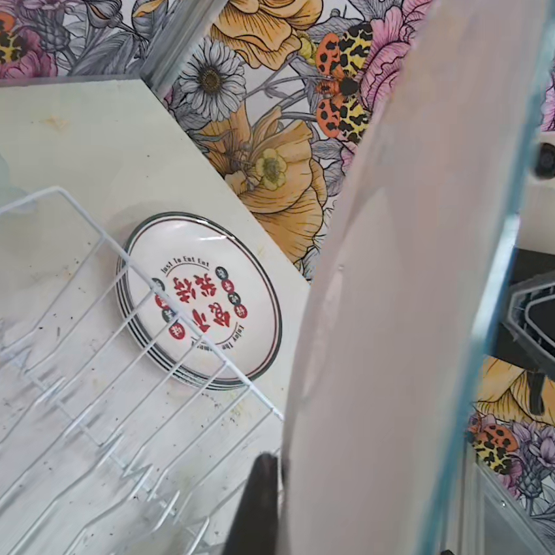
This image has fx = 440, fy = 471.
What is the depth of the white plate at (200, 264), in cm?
50.9
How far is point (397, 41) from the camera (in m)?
0.599
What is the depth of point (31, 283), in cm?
38.9
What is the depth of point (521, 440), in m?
0.704
